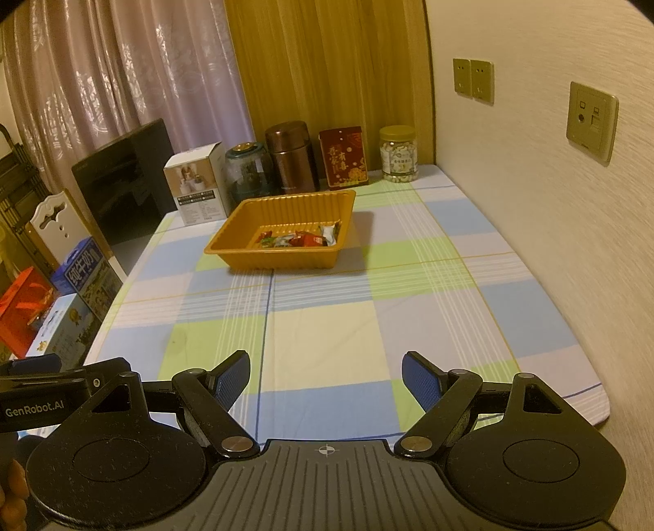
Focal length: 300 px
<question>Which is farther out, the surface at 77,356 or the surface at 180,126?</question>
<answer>the surface at 180,126</answer>
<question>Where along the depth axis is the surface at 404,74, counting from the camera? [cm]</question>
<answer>about 66.9 centimeters</answer>
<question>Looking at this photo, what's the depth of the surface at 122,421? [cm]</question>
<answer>about 5.5 centimeters</answer>
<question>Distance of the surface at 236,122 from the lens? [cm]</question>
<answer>about 144.9 centimeters</answer>
